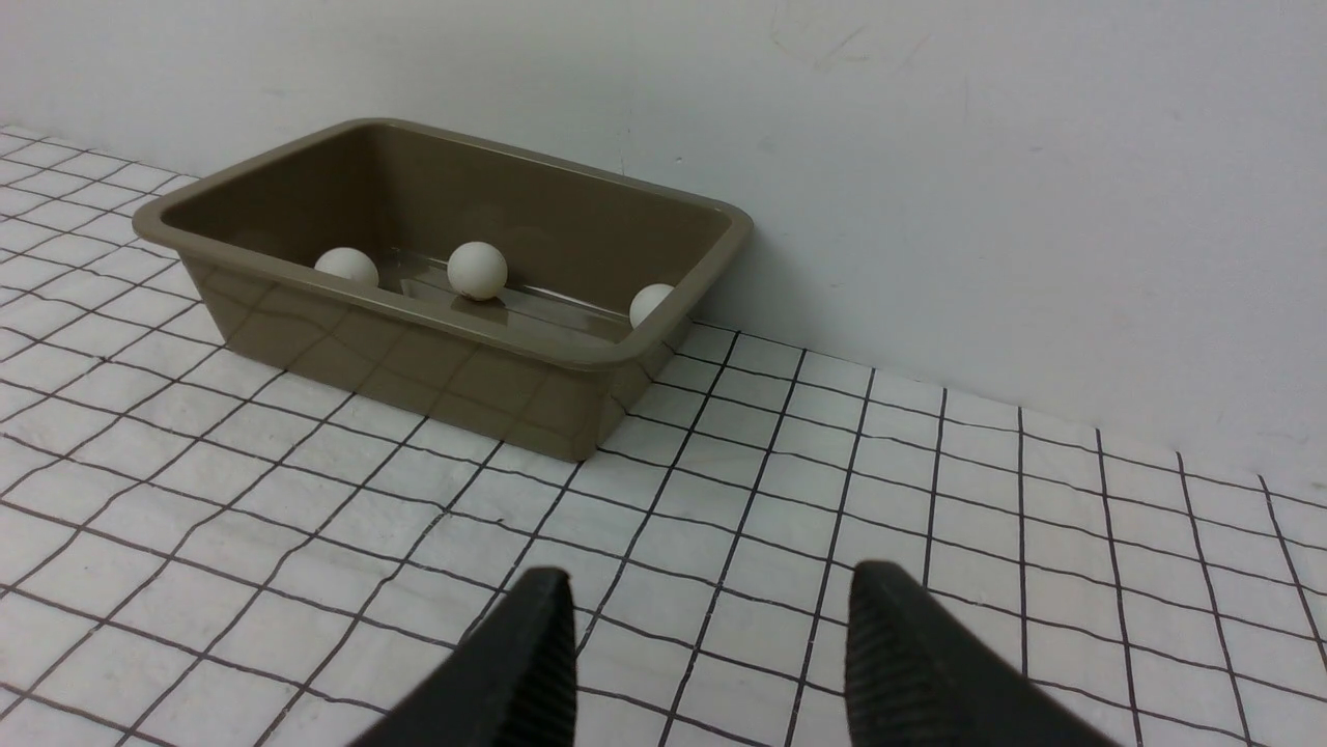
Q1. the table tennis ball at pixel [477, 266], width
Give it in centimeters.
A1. Best guess: 4.0 centimeters.

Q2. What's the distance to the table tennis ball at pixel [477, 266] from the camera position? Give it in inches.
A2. I'd say 25.2 inches.

